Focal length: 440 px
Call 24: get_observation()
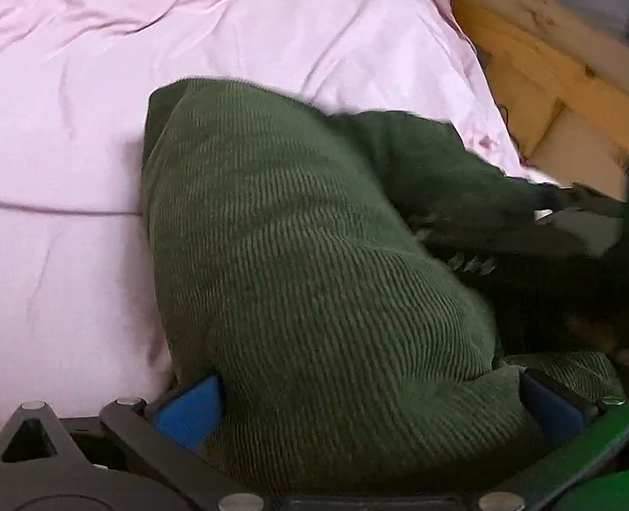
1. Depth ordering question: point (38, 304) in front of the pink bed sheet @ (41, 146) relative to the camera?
Yes.
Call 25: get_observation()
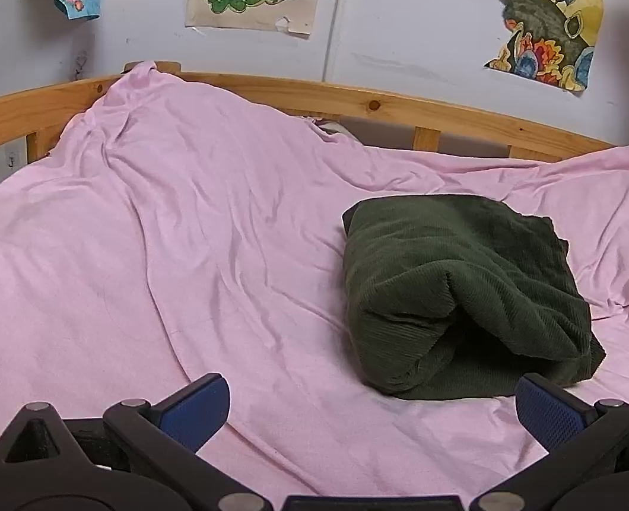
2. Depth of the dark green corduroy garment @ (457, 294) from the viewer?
30 centimeters.
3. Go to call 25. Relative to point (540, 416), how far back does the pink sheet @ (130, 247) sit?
23 centimeters.
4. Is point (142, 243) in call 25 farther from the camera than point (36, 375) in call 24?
Yes.
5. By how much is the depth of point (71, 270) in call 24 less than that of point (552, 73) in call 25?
54 centimeters.
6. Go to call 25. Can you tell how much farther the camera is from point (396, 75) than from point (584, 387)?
47 centimeters.
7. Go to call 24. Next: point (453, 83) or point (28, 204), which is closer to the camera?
Point (28, 204).
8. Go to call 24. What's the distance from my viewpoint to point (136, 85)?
34 centimeters.
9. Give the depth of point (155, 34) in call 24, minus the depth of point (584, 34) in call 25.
-36 centimeters.
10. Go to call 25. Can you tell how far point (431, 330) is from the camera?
32 centimeters.
